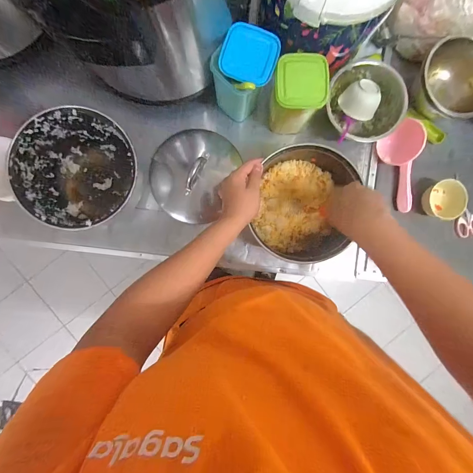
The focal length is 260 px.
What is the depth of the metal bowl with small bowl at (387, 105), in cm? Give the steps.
Opposite edges: (367, 60), (367, 143)
Real size ≈ 18.9 cm
Apparent size = 143 - 60 = 83 px
Depth = focal length · real size / apparent size = 260 · 18.9 / 83 = 59.2 cm
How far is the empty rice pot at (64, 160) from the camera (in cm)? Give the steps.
Opposite edges: (6, 167), (137, 167)
Real size ≈ 27.8 cm
Apparent size = 137 - 6 = 131 px
Depth = focal length · real size / apparent size = 260 · 27.8 / 131 = 55.2 cm
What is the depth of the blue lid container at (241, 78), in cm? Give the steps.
Opposite edges: (263, 29), (219, 108)
Real size ≈ 19.1 cm
Apparent size = √((263 - 219)² + (108 - 29)²) = 90 px
Depth = focal length · real size / apparent size = 260 · 19.1 / 90 = 55.2 cm
